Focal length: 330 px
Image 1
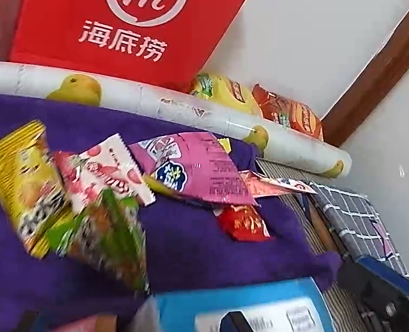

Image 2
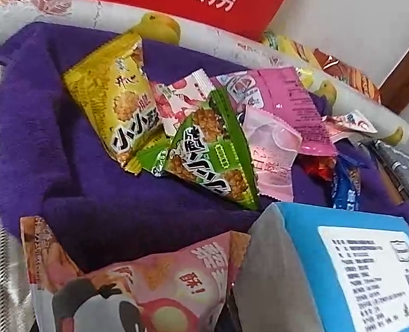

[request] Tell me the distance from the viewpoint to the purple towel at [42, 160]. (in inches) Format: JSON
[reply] {"value_in": 5.4}
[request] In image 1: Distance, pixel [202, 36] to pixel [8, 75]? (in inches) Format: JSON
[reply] {"value_in": 8.6}
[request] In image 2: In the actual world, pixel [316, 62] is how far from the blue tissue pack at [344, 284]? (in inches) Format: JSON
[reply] {"value_in": 18.7}
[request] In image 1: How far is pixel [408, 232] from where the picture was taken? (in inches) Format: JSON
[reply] {"value_in": 24.3}
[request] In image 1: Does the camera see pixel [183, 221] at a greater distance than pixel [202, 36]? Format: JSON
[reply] {"value": false}
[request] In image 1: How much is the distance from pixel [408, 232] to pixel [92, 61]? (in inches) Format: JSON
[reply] {"value_in": 26.7}
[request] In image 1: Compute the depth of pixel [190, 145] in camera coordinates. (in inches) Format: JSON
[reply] {"value_in": 11.7}
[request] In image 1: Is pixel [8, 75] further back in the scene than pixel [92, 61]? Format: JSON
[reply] {"value": false}
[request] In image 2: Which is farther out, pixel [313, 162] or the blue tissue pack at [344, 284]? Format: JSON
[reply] {"value": "pixel [313, 162]"}
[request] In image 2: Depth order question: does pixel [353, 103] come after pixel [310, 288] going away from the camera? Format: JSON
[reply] {"value": true}
